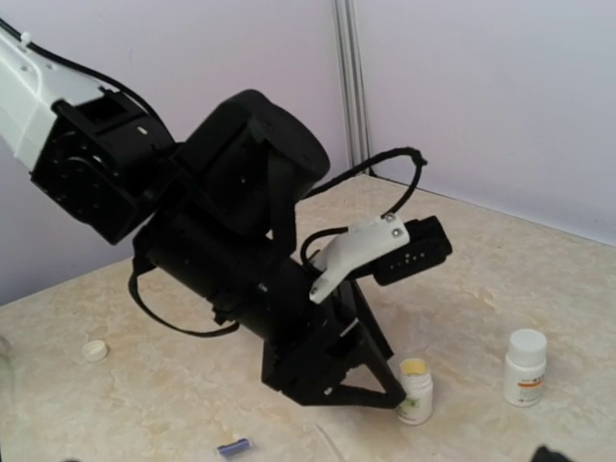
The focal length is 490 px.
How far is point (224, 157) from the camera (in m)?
0.264
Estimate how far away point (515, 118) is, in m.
0.681
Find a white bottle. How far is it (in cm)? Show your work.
Pixel: (525, 360)
Edges: (505, 366), (545, 370)
Apparent size = √((545 − 505)² + (370 − 366)²) = 40 px
Actual size ≈ 3.1 cm
Depth = focal length × actual size / apparent size = 490 × 3.1 / 40 = 38.0 cm
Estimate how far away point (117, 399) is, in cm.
44.0
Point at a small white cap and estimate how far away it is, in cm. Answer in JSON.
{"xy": [94, 350], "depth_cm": 51.5}
